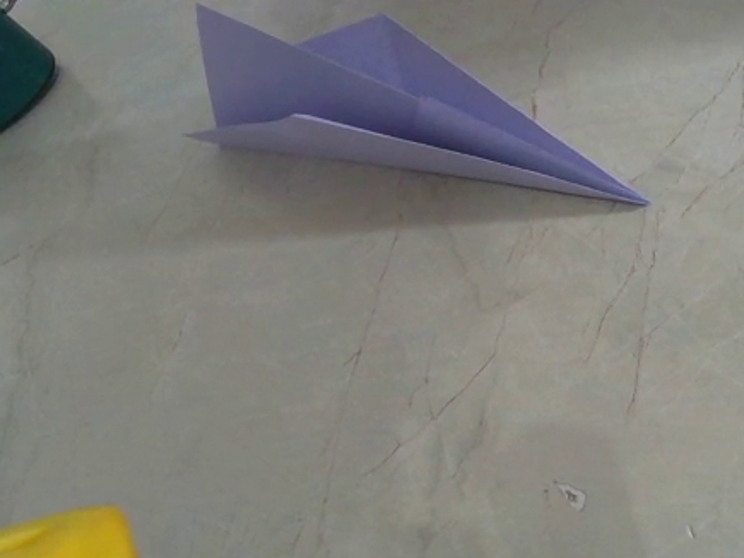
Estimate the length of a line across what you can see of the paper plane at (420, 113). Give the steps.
Physical span ≈ 5.2 cm
Endpoints: (413, 170), (430, 46)
Span in the image = √((430 - 413)² + (170 - 46)²) = 125 px
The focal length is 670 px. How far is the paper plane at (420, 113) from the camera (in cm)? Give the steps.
Depth = focal length · physical span / span in the image = 670 · 5.2 / 125 = 27.9 cm
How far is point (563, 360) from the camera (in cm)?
22.8
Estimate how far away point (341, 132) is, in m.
0.26
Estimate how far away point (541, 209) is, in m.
0.26
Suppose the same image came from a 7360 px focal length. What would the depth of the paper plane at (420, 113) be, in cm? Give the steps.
Depth = focal length · physical span / span in the image = 7360 · 5.2 / 125 = 306.2 cm
